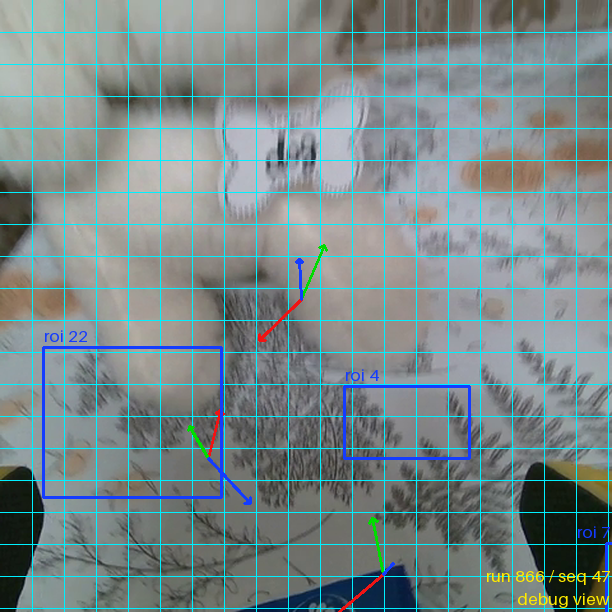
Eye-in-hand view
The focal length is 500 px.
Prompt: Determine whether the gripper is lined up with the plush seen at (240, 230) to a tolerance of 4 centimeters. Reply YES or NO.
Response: YES

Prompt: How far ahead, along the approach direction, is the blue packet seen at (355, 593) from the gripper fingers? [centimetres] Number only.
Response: 1.2

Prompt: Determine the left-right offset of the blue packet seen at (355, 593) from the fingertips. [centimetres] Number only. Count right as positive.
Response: 2.0

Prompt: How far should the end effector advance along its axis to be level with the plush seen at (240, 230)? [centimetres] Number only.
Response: 8.9

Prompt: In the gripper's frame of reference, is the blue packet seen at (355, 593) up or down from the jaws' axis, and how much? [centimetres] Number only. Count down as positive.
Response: 4.9

